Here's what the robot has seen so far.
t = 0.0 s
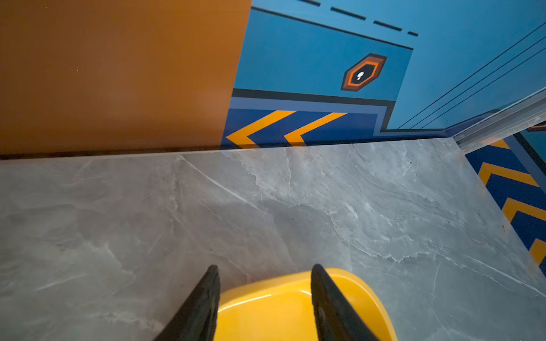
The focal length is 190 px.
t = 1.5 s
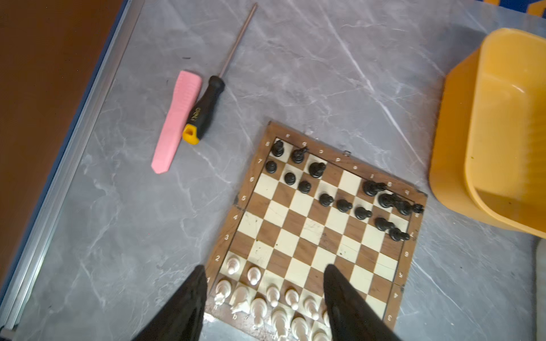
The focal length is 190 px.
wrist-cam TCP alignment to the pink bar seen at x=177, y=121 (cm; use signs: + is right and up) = (-12.1, 2.1)
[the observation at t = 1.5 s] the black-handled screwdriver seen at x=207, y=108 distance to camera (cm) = 26.1
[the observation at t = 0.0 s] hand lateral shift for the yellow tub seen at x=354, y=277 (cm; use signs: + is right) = 7.2
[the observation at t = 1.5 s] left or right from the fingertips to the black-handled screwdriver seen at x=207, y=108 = left
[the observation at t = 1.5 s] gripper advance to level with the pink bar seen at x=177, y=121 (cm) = 20.7
